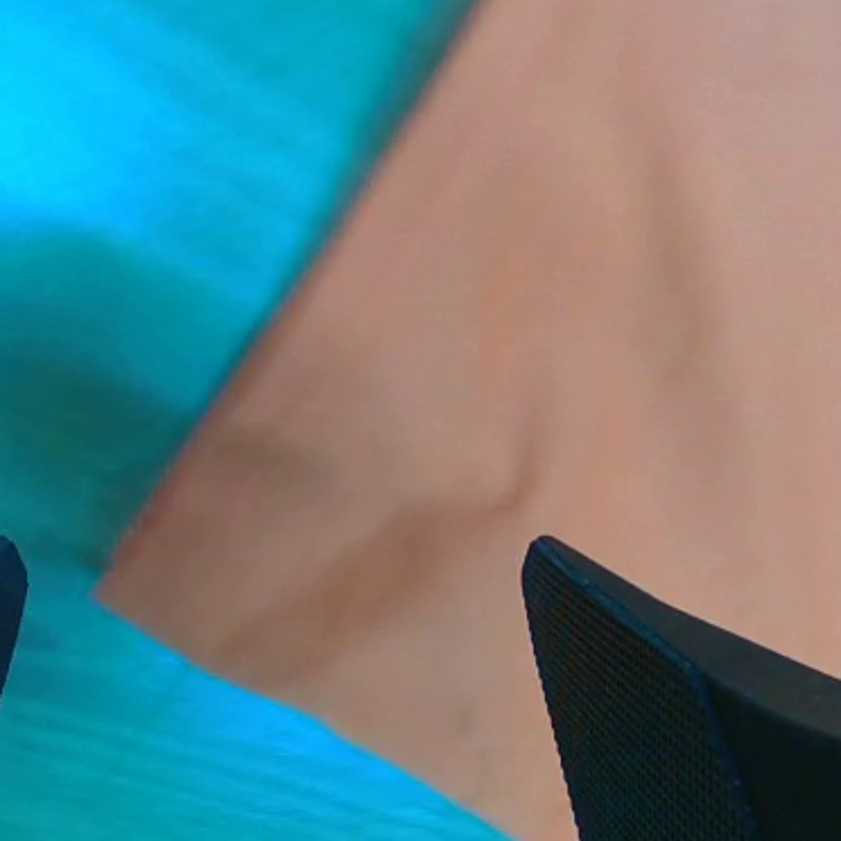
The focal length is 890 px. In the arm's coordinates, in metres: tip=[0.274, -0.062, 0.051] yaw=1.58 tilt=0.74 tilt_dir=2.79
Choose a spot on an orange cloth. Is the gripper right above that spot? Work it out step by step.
Orange cloth: at (668, 292)
Where the gripper would land: (215, 503)
Offset right in the picture ~ 0.110 m
Offset up in the picture ~ 0.043 m
Picture right, in the arm's axes = (cos(yaw), sin(yaw)) = (cos(1.58), sin(1.58)) = (-0.009, 1.000)
Picture up, in the arm's axes = (-sin(yaw), cos(yaw)) = (-1.000, -0.009)
Move = offset right * picture right + offset up * picture up = 0.110 * (-0.009, 1.000) + 0.043 * (-1.000, -0.009) = (-0.044, 0.110) m
New position = tip + move = (0.274, -0.062) + (-0.044, 0.110) = (0.230, 0.048) m
Distance to move = sqrt((-0.044)**2 + 0.110**2) = 0.118 m
Lined up (within 0.02 m)? 0.118 >= 0.02, so no
